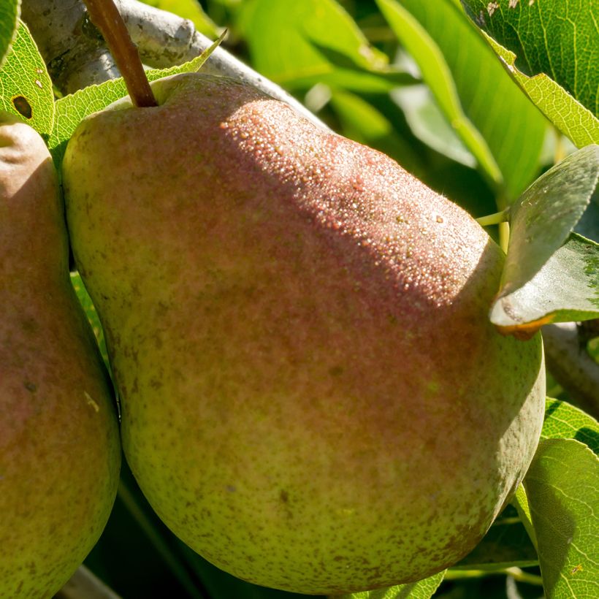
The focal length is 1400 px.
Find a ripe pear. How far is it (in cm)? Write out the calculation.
Position in the image: (297, 340)
Opposite edges: (126, 103), (454, 559)
Span in the image = √((454 - 126)² + (559 - 103)²) = 562 px
Actual span ≈ 9.0 cm
Depth = focal length · actual span / span in the image = 1400 · 9.0 / 562 = 22.4 cm
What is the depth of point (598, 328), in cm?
30.9
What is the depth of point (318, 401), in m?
0.22
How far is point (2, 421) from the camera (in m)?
0.22
